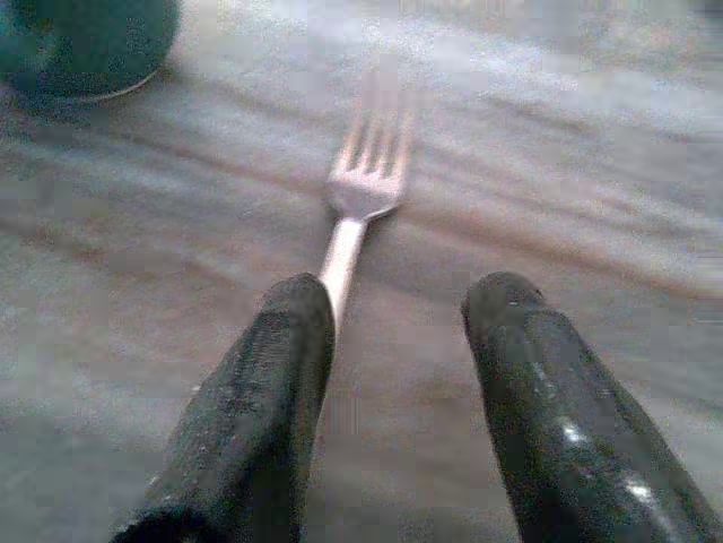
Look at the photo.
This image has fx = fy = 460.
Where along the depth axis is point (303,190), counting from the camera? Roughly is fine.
I'd say 14 centimeters.
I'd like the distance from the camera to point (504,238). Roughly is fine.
The camera is 14 centimeters from point (504,238).
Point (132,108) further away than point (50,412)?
yes
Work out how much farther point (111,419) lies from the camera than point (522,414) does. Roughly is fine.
4 centimeters behind.
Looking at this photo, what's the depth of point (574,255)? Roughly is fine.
That's 14 centimeters.
